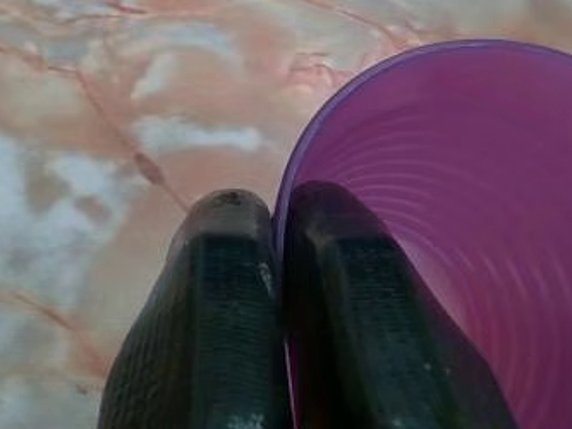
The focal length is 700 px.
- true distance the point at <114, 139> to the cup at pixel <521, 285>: 122 mm
